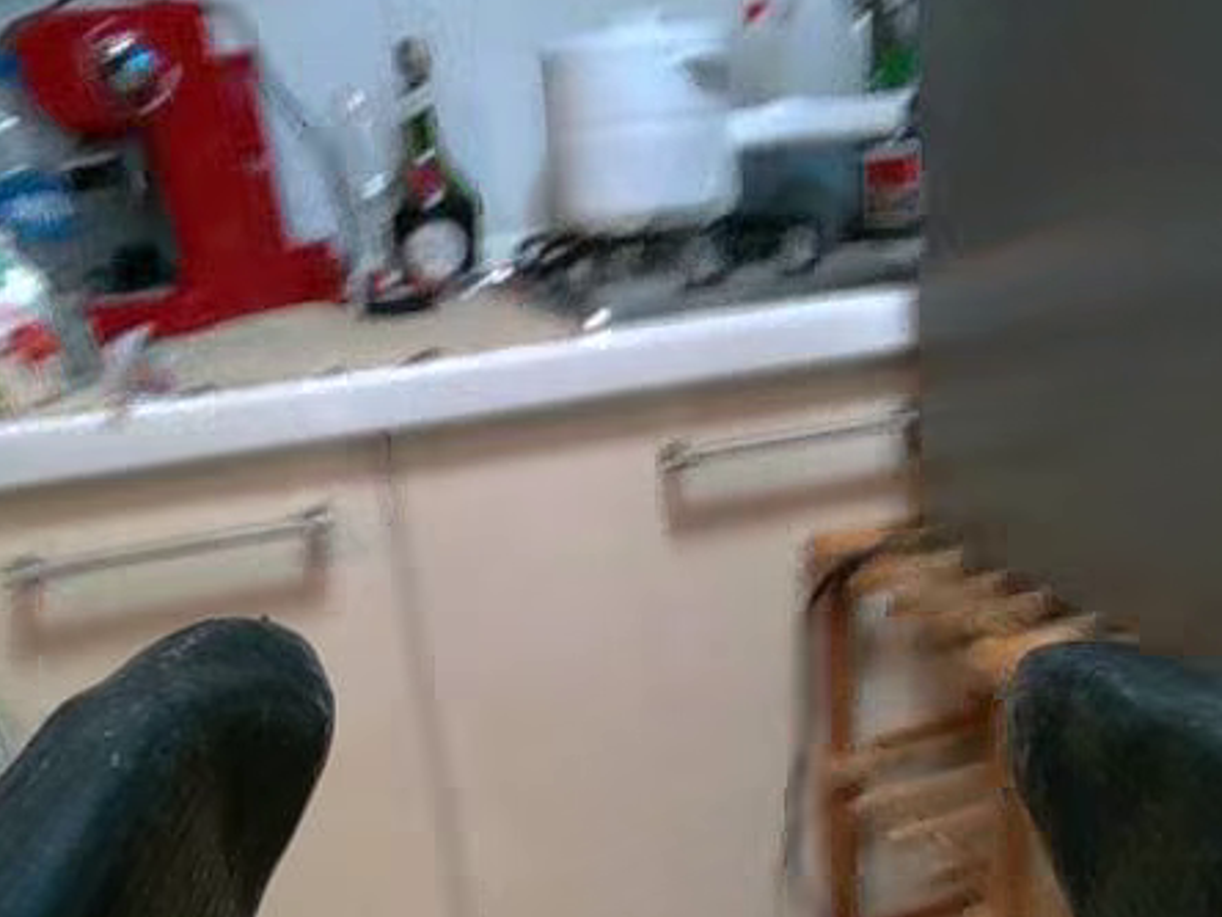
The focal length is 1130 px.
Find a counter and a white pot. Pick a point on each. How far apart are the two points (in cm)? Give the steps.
Counter: at (375, 386), depth ≈ 69.1 cm
White pot: at (634, 111), depth ≈ 94.6 cm
Gap in the image plane ≈ 32.2 cm
Depth gap = 94.6 − 69.1 = 25.5 cm
Total distance = √(gap in the image plane² + depth gap²) = √(32.2² + 25.5²) = 41.1 cm
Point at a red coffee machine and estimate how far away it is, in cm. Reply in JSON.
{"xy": [138, 139], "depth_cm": 89.0}
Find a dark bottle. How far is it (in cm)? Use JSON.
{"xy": [414, 185], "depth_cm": 103.0}
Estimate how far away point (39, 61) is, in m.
0.846
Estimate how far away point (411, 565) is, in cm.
73.7
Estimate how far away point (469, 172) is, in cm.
111.3
